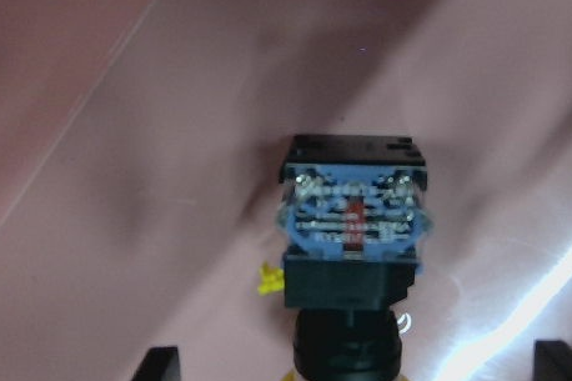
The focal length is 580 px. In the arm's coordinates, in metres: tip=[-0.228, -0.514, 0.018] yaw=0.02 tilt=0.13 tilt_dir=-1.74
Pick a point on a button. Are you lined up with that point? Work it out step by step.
Button: pixel (351, 259)
Where the gripper would land: (352, 356)
Offset right in the picture: about 0.000 m
Offset up in the picture: about 0.036 m
Picture right, in the arm's axes = (cos(yaw), sin(yaw)) = (cos(0.02), sin(0.02)) = (1.000, 0.020)
Picture up, in the arm's axes = (-sin(yaw), cos(yaw)) = (-0.020, 1.000)
Move = offset right * picture right + offset up * picture up = 0.000 * (1.000, 0.020) + 0.036 * (-0.020, 1.000) = (-0.001, 0.036) m
Goal = tip + move = (-0.228, -0.514) + (-0.001, 0.036) = (-0.229, -0.478) m
Length of the move = sqrt((-0.001)^2 + 0.036^2) = 0.036 m
Lined up (within 0.02 m)? 0.036 >= 0.02, so no
